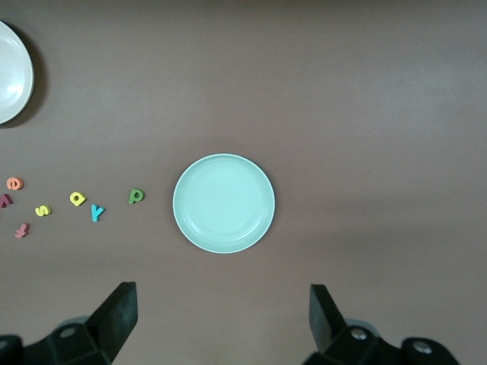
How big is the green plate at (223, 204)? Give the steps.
Actual span ≈ 19.9 cm
Opposite edges: (173, 203), (275, 203)
Span in pixels = 275 − 173 = 102 px
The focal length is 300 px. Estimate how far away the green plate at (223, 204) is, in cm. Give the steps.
Depth = focal length × actual span / span in pixels = 300 × 19.9 / 102 = 58.5 cm
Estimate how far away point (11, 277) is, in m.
0.614
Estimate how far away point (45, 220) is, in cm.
59.8
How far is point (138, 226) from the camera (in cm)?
60.4
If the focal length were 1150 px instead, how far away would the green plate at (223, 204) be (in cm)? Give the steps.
Depth = focal length × actual span / span in pixels = 1150 × 19.9 / 102 = 224.4 cm
